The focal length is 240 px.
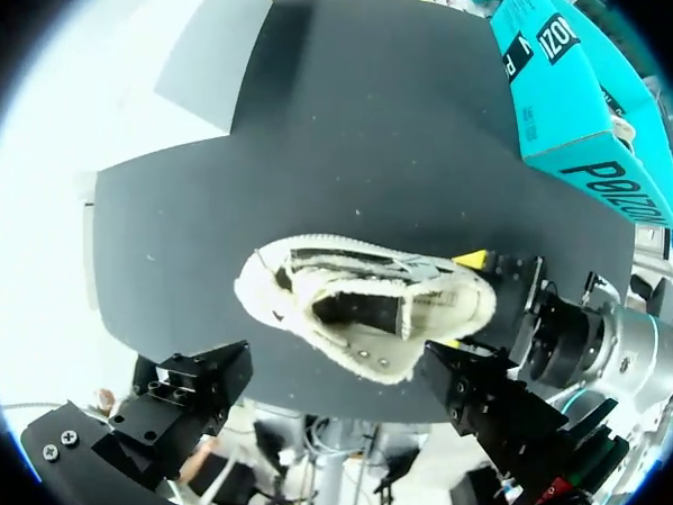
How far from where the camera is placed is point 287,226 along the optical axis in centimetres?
26.1

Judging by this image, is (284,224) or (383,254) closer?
(383,254)

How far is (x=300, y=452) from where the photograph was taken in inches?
32.95

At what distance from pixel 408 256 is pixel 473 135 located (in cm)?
17.3

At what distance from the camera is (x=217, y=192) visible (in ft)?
0.873

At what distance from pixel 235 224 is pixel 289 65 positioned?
0.729 feet

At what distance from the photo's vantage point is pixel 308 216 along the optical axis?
25.7 centimetres

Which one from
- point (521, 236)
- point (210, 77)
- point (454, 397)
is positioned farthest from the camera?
point (521, 236)

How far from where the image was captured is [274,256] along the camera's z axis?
8.63 inches

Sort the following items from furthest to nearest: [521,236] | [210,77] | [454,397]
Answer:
[521,236] → [210,77] → [454,397]

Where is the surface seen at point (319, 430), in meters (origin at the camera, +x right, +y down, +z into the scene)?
(-0.078, 0.820, 0.876)

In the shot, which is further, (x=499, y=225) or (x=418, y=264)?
(x=499, y=225)

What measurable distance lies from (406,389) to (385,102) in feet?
1.178

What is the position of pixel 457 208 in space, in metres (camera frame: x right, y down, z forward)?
(0.135, -0.050, 0.238)

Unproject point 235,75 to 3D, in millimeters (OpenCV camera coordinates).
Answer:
(-130, -232, 225)

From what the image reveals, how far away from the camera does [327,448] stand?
0.737 meters

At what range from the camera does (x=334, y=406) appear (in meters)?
0.284

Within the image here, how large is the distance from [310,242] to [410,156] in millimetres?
142

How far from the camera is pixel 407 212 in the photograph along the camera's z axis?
245 millimetres

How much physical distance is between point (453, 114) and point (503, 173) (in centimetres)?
9.3

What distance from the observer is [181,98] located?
154mm

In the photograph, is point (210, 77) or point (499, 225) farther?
point (499, 225)

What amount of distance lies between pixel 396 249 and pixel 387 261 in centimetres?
4.8
